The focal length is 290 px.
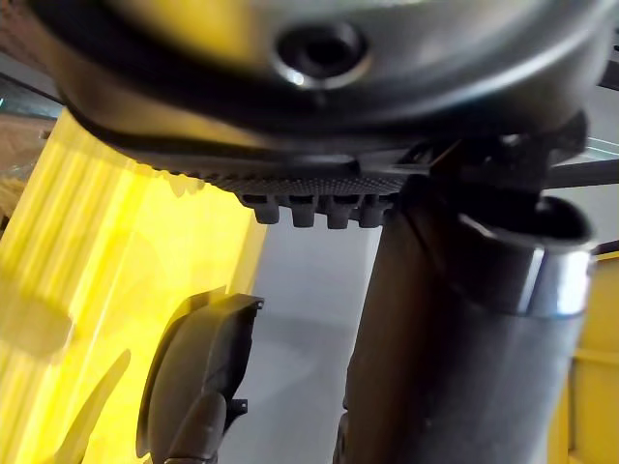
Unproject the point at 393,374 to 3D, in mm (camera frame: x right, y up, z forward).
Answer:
(15, -27, 60)

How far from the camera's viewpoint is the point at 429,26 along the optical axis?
0.040m

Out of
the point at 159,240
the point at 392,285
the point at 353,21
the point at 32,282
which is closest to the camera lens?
the point at 353,21

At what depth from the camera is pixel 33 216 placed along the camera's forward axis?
0.124m

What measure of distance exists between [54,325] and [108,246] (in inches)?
1.50

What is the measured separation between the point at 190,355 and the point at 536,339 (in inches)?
8.01

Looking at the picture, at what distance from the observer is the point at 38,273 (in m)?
0.122

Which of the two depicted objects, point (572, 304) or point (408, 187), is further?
point (408, 187)

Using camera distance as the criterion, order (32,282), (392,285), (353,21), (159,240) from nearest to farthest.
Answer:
(353,21) → (392,285) → (32,282) → (159,240)

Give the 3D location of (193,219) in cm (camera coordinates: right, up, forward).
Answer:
(-10.0, 2.1, 22.4)

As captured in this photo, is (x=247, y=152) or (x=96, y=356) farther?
(x=96, y=356)

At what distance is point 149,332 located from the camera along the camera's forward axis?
183 mm

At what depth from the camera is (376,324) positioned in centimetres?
7.0

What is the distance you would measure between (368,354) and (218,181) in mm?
59

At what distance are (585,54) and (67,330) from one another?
18.0 centimetres

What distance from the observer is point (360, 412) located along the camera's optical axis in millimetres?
74

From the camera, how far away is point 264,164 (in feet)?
0.197

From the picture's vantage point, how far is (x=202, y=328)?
20.9 centimetres

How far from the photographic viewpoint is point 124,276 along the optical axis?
0.466 ft

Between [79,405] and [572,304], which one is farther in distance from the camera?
[79,405]

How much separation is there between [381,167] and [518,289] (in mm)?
34

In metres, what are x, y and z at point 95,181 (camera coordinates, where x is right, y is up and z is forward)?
(-0.101, 0.029, 0.128)

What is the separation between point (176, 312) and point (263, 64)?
0.210 m
